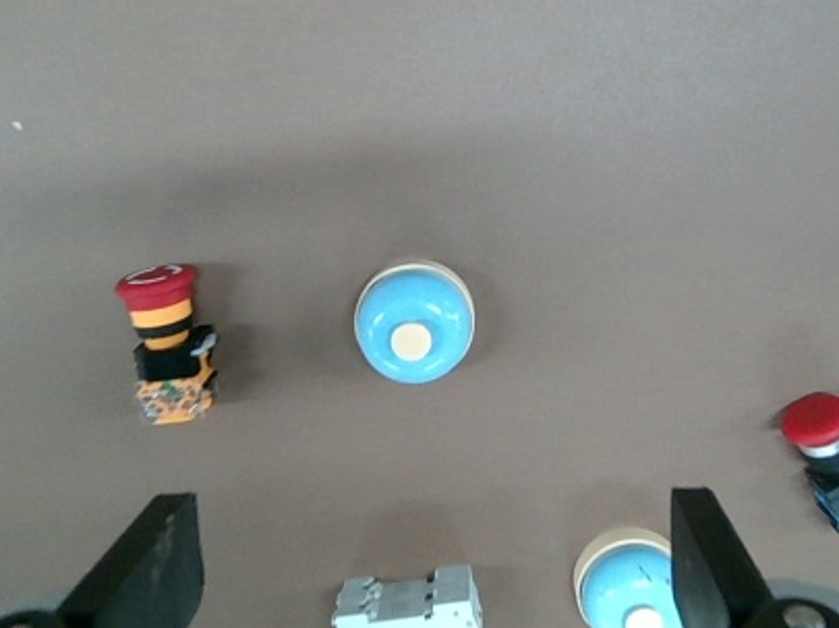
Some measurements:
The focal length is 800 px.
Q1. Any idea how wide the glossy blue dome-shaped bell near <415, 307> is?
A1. 6.0 centimeters

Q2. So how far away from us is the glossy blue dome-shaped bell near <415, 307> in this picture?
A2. 39.9 centimeters

